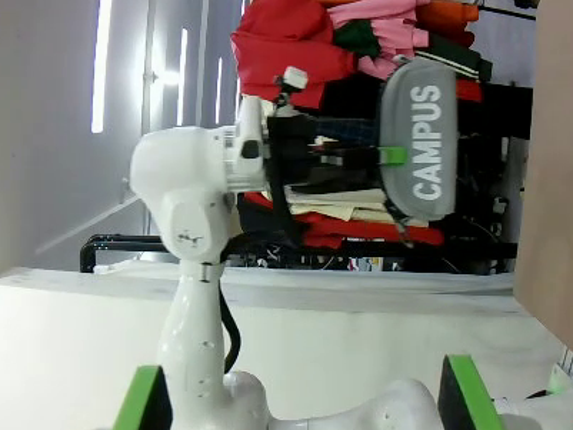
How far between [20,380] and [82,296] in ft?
1.705

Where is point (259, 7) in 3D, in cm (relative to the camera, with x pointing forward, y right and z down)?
(180.4, -10.2, -76.3)

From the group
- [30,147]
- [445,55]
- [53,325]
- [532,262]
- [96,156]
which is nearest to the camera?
[532,262]

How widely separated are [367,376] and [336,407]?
0.590 feet

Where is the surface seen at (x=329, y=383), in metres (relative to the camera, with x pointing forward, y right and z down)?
(1.911, 0.163, 0.647)

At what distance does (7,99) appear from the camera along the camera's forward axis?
6.464 feet

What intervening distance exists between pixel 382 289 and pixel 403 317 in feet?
0.821

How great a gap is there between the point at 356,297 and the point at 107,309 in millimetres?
962

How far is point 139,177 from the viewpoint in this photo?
63.1cm

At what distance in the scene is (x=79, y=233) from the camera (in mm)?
2895

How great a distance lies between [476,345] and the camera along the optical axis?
1.905 m

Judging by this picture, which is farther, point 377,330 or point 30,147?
point 30,147

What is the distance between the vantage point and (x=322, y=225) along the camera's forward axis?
1.913 meters

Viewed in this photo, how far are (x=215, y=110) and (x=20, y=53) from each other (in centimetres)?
408.9

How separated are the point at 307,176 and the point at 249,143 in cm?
8.9

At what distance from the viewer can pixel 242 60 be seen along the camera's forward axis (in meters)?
1.867

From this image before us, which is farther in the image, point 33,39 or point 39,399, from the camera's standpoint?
point 33,39

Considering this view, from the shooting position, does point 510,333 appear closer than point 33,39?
Yes

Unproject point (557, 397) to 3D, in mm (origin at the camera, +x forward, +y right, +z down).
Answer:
(867, 527, 355)

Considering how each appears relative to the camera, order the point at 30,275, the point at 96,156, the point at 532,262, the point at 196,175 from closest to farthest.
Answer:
the point at 196,175
the point at 532,262
the point at 30,275
the point at 96,156

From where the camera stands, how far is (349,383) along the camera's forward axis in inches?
75.37

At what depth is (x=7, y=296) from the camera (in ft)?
6.069

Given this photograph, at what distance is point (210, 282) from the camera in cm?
67.8
